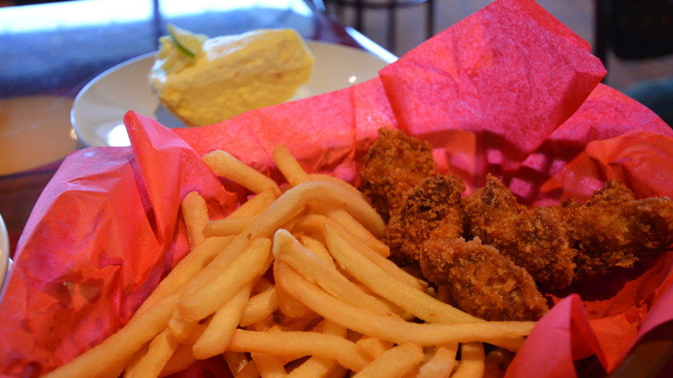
**what is distance of the white plate at x=141, y=99 to the camera
In centimeters, please. Round it. Reply in plain English.**
The white plate at x=141, y=99 appears at a camera distance of 40 cm.

**Is the spot at pixel x=431, y=93 or the spot at pixel x=344, y=293 the nearer one? Reply in plain English.**
Between the spot at pixel x=431, y=93 and the spot at pixel x=344, y=293, the one closer to the camera is the spot at pixel x=344, y=293.

**Tell me the distance between the camera and the spot at pixel x=87, y=337. In centimeters, please. Round it. Reply in plain English.**
The depth at the spot at pixel x=87, y=337 is 24 cm.

**The white plate at x=141, y=99 and the spot at pixel x=87, y=337: distance in centimeters? Round it. Reply in plain English.**
The actual distance between the white plate at x=141, y=99 and the spot at pixel x=87, y=337 is close to 20 cm.

